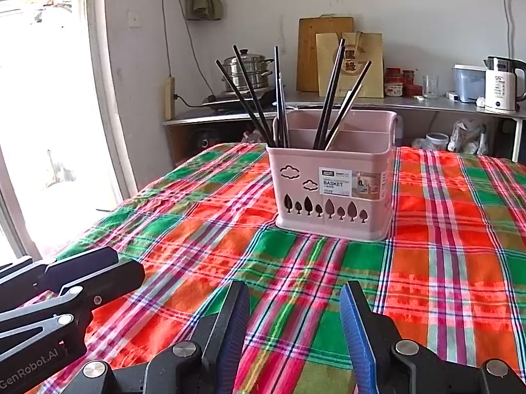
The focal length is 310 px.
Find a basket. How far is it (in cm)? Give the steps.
Location: (337, 192)
Edges: (272, 172), (392, 176)
Apparent size = sqrt((392 - 272)^2 + (176 - 172)^2) = 120 px
Physical size: about 14.6 cm
Depth = focal length * physical size / apparent size = 310 * 14.6 / 120 = 37.7 cm
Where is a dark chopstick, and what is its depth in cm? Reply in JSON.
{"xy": [265, 134], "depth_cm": 36.1}
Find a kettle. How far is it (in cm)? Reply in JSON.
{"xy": [500, 75], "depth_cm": 94.8}
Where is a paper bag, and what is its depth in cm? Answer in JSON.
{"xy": [362, 46], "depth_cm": 125.4}
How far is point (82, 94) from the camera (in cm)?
122.0
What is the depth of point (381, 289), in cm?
28.8
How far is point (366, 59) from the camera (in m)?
1.283
